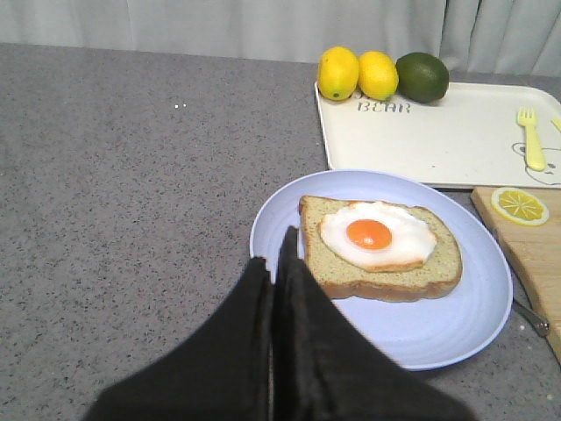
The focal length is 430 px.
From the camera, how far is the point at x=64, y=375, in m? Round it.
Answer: Depth: 0.31 m.
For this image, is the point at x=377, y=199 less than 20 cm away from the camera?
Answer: no
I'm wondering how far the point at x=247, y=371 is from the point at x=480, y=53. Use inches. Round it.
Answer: Straight line: 32 in.
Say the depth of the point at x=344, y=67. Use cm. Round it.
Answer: Looks like 61 cm.
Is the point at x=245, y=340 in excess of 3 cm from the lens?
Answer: yes
